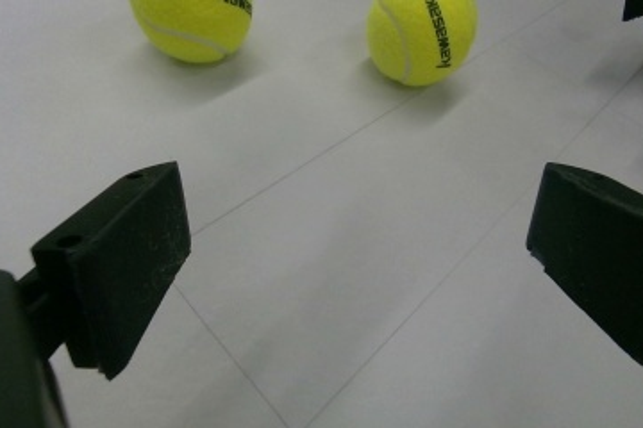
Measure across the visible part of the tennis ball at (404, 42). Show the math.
Real span ≈ 5.9 cm
Edge pixels: (368, 42), (470, 42)
Apparent span = 470 − 368 = 102 px
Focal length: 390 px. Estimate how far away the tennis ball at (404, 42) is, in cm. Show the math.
Depth = focal length × real span ÷ apparent span = 390 × 5.9 ÷ 102 = 22.6 cm
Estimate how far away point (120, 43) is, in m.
0.24
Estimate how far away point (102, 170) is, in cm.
18.5
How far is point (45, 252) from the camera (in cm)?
6.0
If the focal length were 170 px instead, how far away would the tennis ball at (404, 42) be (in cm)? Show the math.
Depth = focal length × real span ÷ apparent span = 170 × 5.9 ÷ 102 = 9.8 cm
